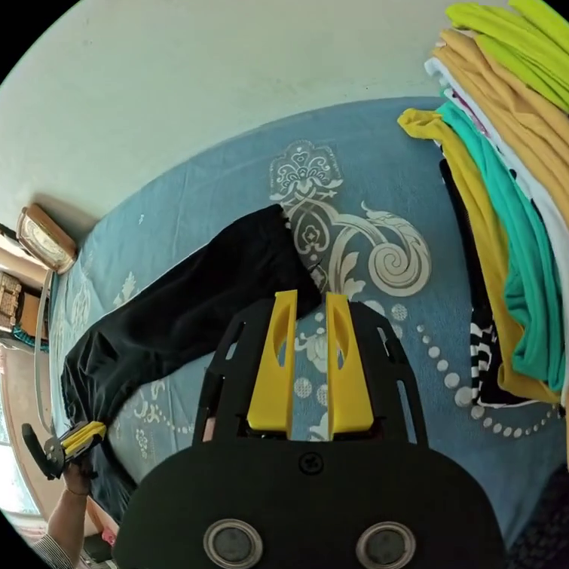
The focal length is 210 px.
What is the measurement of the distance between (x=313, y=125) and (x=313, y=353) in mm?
329

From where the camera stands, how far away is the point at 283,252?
20.8cm

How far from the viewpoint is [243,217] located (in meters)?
0.23

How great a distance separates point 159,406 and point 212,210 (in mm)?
285

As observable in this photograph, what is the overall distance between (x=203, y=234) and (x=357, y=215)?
0.20 metres

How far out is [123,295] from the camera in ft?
1.12

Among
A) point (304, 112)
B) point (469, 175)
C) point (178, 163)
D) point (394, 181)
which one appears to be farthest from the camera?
point (178, 163)

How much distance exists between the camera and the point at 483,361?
114mm

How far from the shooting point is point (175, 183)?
37.1 centimetres

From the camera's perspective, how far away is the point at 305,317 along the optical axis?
194 millimetres

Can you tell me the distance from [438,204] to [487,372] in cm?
17.0

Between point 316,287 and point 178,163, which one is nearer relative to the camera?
point 316,287

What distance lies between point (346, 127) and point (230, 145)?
0.677ft

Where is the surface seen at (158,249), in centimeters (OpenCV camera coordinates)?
(-21.1, -6.0, 32.2)

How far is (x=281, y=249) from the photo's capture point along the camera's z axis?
209mm

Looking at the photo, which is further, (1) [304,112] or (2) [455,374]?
(1) [304,112]

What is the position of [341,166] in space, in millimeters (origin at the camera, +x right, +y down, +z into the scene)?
(65, -148, 235)

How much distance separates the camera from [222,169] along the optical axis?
1.047ft

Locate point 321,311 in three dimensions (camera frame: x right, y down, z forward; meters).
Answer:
(0.034, 0.025, 0.191)

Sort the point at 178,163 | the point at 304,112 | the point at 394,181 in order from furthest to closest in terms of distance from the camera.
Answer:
1. the point at 178,163
2. the point at 304,112
3. the point at 394,181

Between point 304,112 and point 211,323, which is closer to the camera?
point 211,323

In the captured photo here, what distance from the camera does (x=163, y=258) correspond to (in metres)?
0.31

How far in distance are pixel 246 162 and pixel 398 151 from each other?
0.22 metres
